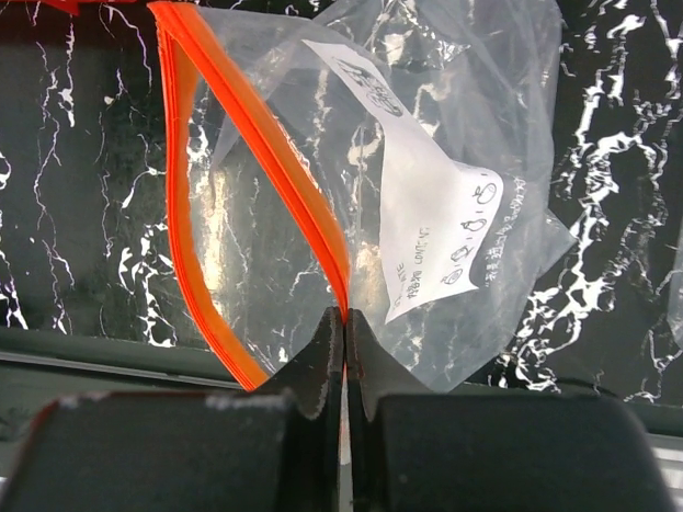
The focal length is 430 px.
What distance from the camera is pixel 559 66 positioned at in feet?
0.967

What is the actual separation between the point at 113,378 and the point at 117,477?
40.9 cm

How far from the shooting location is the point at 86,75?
12.32 inches

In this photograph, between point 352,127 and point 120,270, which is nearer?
point 352,127

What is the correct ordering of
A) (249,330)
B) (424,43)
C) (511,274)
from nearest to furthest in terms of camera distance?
(424,43), (511,274), (249,330)

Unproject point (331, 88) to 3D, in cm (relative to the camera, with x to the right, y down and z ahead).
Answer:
(-0.7, -11.6, 29.7)

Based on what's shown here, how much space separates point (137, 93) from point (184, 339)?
0.645ft

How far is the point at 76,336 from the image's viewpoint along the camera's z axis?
14.68 inches

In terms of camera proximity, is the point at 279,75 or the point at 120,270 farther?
the point at 120,270

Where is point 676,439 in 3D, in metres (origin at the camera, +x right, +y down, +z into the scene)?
(0.304, 0.166, 0.376)

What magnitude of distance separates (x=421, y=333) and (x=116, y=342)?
26.2 centimetres

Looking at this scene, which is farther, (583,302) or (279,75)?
(583,302)

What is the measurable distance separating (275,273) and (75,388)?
218 millimetres

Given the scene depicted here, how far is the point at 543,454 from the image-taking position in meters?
0.030

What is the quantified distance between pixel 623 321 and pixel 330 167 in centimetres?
26.7

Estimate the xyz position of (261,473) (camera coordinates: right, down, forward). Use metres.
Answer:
(-0.006, 0.016, 0.031)

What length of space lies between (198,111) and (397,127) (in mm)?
145

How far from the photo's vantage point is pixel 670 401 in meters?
0.360

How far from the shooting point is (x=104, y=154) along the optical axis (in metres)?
0.327

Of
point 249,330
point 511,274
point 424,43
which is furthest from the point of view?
point 249,330

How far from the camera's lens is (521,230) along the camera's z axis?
32.6cm

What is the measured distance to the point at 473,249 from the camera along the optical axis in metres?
0.323

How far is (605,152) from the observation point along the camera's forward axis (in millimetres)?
308
